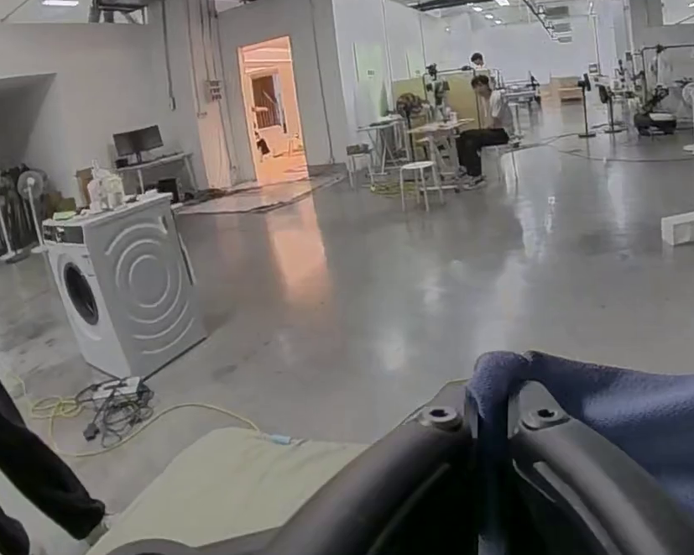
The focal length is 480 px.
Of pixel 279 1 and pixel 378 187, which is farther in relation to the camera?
pixel 279 1

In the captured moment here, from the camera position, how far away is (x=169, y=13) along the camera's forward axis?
263.18 inches

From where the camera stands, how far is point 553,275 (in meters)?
2.711

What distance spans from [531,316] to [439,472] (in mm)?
2447

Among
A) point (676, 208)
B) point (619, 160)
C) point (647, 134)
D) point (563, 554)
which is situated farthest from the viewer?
point (647, 134)

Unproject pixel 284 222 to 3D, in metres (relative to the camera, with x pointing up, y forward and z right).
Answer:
(0.589, 5.314, -0.695)

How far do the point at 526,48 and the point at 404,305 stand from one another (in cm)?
526.9

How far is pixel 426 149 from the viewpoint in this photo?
5.223 metres

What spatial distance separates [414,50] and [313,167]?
2470 millimetres

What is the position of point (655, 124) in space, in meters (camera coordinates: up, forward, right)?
(2.071, 5.444, 4.283)

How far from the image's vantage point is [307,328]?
2786 millimetres

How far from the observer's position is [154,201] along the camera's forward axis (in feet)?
8.018

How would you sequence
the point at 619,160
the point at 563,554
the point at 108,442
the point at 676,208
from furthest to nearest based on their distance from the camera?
the point at 619,160
the point at 676,208
the point at 108,442
the point at 563,554

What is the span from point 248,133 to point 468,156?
3986 millimetres

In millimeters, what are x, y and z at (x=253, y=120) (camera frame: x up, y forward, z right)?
(2434, 7471, -1592)

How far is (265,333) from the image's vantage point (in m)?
2.823

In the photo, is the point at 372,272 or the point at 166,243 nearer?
the point at 166,243

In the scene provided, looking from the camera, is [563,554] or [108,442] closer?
[563,554]

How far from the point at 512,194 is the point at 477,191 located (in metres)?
0.438

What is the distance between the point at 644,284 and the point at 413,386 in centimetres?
141.1

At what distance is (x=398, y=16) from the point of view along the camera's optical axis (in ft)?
22.827

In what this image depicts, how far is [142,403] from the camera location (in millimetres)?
2207

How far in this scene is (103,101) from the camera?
6.411 m
